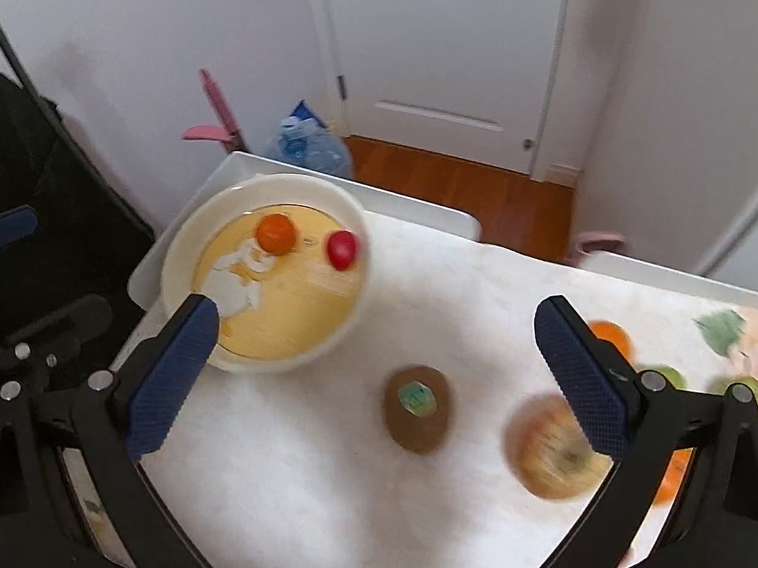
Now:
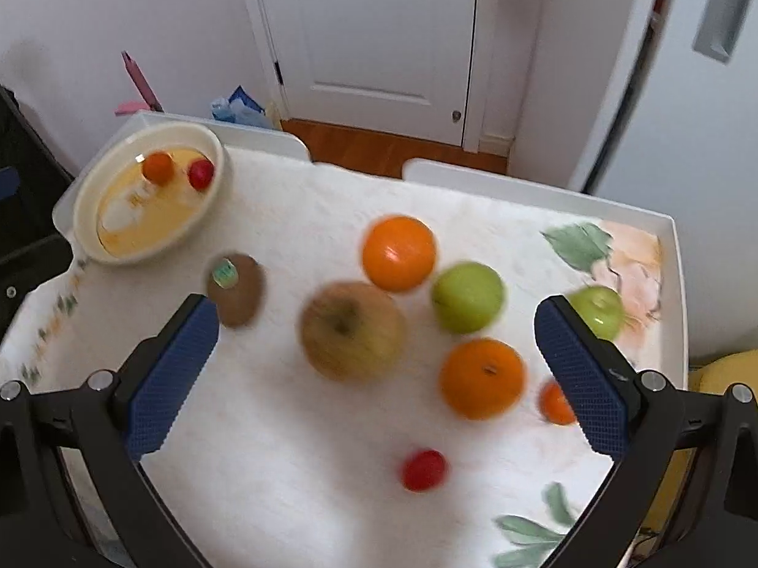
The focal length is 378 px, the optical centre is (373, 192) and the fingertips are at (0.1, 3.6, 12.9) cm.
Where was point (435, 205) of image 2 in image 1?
[610, 297]
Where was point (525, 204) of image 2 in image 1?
[683, 294]
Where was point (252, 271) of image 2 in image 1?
[441, 388]
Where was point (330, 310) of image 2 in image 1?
[563, 441]
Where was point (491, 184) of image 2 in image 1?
[656, 274]
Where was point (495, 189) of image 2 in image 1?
[660, 279]
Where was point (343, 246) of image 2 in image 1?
[533, 350]
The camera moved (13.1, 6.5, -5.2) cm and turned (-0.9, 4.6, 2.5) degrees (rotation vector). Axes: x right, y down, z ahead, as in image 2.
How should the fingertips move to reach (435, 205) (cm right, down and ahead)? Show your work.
Match in image 1: (610, 297)
Lens distortion: too large to triangulate
Estimated depth ≈ 34.1 cm
Right of the camera ≈ 5.7 cm
Down from the camera ≈ 1.3 cm
From the fingertips = (right, down, depth) − fingertips = (5.7, 1.3, 34.1) − (0.1, 3.6, 12.9) = (5.6, -2.3, 21.2) cm
Would the fingertips close on that exact spot? no
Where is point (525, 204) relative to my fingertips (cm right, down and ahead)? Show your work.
Match in image 1: (683, 294)
Lens distortion: too large to triangulate
Estimated depth ≈ 32.6 cm
Right of the camera ≈ 14.0 cm
Down from the camera ≈ 1.2 cm
From the fingertips = (right, down, depth) − fingertips = (14.0, 1.2, 32.6) − (0.1, 3.6, 12.9) = (13.9, -2.4, 19.7) cm
Would the fingertips close on that exact spot? no
